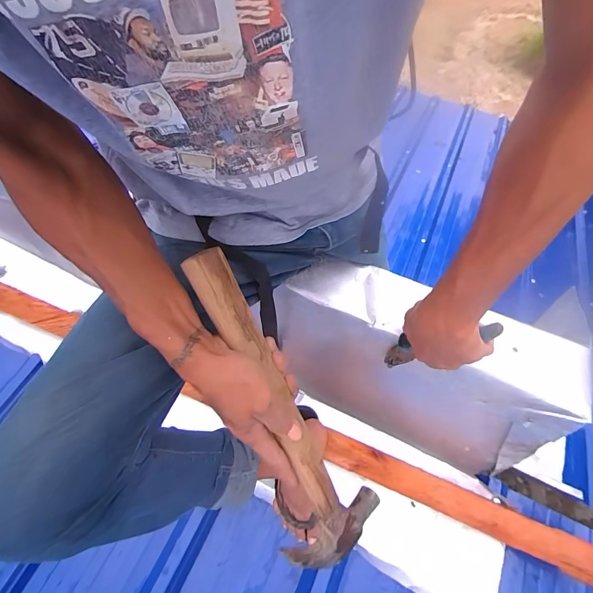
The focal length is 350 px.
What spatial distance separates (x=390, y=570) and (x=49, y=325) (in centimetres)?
82.2

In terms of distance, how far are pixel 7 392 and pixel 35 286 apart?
318 mm

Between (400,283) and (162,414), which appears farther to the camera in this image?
(400,283)

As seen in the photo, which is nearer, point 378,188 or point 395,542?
point 378,188

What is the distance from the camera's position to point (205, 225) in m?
0.38

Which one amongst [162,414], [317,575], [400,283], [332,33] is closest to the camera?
[332,33]

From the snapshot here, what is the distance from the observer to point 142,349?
34.9 centimetres

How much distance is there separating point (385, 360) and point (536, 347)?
211mm

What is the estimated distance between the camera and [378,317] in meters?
0.52

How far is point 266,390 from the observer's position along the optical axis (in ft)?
1.00

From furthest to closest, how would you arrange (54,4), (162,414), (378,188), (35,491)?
(378,188)
(162,414)
(35,491)
(54,4)

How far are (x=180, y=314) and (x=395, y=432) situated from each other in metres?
0.56

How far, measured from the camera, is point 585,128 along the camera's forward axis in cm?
20.1

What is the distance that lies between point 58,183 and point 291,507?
1.958 feet

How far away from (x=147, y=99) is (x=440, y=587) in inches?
31.46

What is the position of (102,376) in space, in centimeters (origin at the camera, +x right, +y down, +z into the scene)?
(-17.9, 7.3, 32.0)

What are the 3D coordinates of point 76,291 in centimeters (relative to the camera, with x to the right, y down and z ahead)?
(-64.8, -1.4, 102.3)

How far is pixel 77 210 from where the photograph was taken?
0.896 ft

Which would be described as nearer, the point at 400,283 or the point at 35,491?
the point at 35,491

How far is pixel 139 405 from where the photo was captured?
339 mm

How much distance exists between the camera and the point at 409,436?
0.69 metres

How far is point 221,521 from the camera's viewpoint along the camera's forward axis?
0.66 metres

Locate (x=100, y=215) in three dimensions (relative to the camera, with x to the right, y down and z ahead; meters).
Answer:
(-0.161, -0.066, 0.284)
